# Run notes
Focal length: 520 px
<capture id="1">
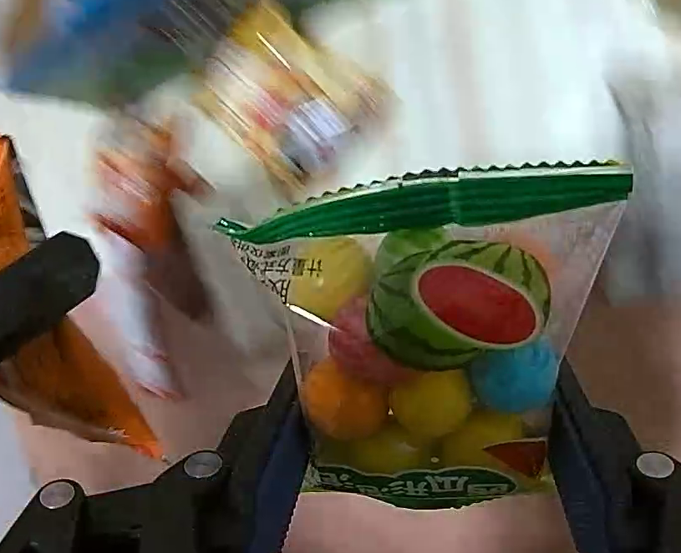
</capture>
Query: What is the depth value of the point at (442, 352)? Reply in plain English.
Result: The point at (442, 352) appears at a camera distance of 0.085 metres.
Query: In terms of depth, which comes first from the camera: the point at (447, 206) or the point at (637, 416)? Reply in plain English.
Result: Looking at the point at (447, 206) and the point at (637, 416), the camera sits closer to the point at (447, 206).
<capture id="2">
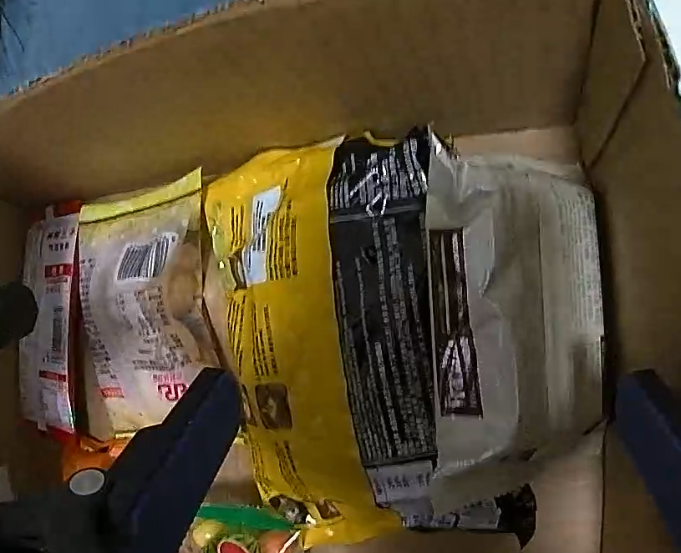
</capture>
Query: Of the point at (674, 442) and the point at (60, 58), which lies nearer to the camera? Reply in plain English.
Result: In the comparison between the point at (674, 442) and the point at (60, 58), the closer to the camera is the point at (674, 442).
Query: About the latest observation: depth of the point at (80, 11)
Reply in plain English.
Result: The z-distance from the camera to the point at (80, 11) is 0.755 metres.
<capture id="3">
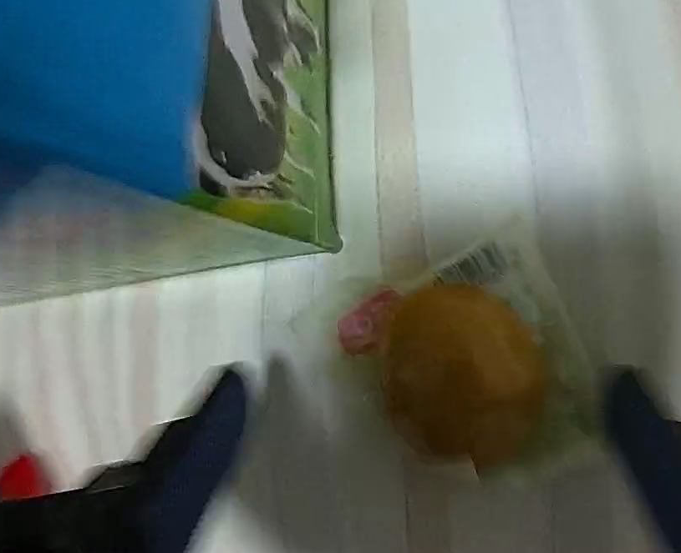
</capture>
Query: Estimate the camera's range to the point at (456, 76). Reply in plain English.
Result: The distance from the camera to the point at (456, 76) comes out to 0.129 metres.
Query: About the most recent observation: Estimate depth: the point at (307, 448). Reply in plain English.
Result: The camera is separated from the point at (307, 448) by 0.148 metres.
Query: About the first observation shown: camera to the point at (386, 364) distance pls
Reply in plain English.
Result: Along the camera's viewing axis, the point at (386, 364) is 0.089 metres out.
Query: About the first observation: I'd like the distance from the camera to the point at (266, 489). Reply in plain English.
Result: Judging by eye, the point at (266, 489) is 0.081 metres from the camera.
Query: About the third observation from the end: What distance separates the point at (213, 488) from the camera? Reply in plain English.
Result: The picture puts the point at (213, 488) at a depth of 0.078 metres.
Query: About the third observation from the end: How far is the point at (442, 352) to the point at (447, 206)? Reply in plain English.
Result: Going straight from the point at (442, 352) to the point at (447, 206) covers 0.024 metres.
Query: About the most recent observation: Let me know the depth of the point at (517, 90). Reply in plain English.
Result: The distance from the camera to the point at (517, 90) comes out to 0.121 metres.
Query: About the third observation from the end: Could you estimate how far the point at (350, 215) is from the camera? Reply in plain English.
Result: From where the picture was taken, the point at (350, 215) is about 0.090 metres away.
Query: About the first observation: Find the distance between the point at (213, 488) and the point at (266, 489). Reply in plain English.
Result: Measured point to point, the point at (213, 488) and the point at (266, 489) are 0.009 metres apart.
